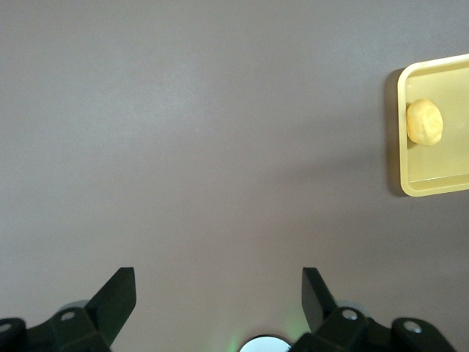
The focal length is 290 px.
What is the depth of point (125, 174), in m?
0.62
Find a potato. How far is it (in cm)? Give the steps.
Pixel: (423, 121)
Edges: (424, 99), (424, 145)
Apparent size = 145 − 99 = 46 px
Real size ≈ 8.7 cm
Depth = focal length × real size ÷ apparent size = 290 × 8.7 ÷ 46 = 54.8 cm
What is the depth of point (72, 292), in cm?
69.0
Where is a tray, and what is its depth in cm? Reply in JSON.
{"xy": [439, 174], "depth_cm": 58.7}
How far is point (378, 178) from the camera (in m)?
0.60
